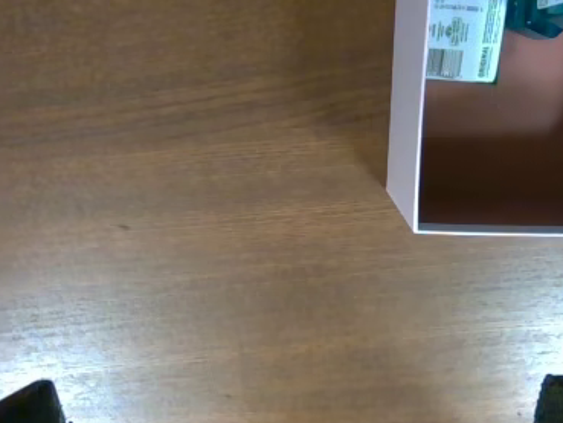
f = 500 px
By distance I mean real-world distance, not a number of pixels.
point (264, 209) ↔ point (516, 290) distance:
196 millimeters
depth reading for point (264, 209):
352 millimeters
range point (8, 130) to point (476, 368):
384 millimeters
